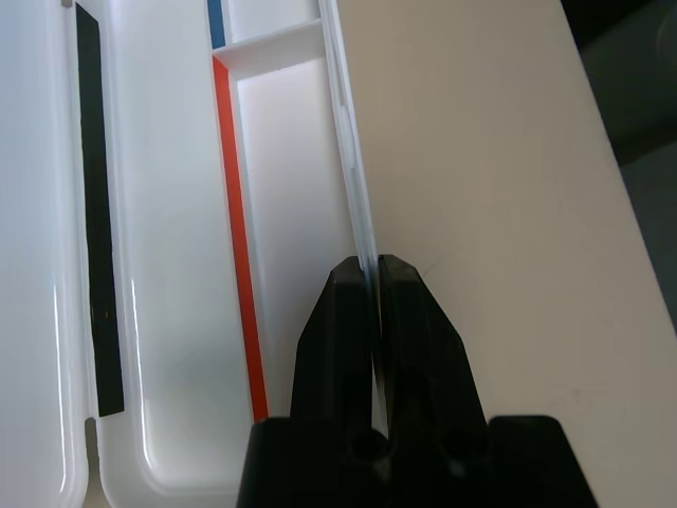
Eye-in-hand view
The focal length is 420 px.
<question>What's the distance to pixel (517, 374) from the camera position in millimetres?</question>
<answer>Estimated at 125 millimeters.</answer>
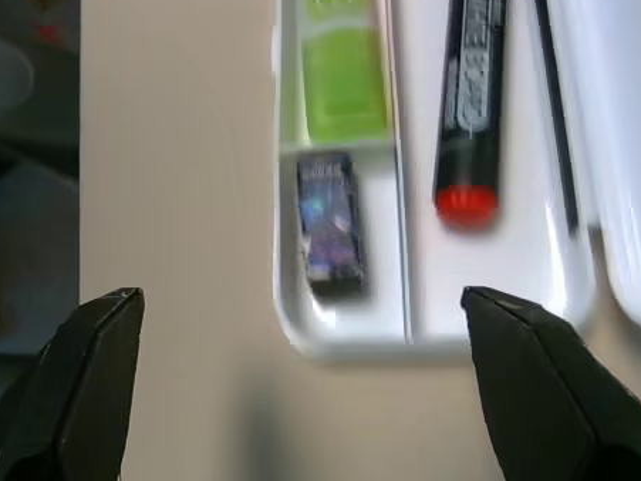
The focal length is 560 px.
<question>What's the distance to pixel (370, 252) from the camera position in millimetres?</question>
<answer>Estimated at 165 millimeters.</answer>
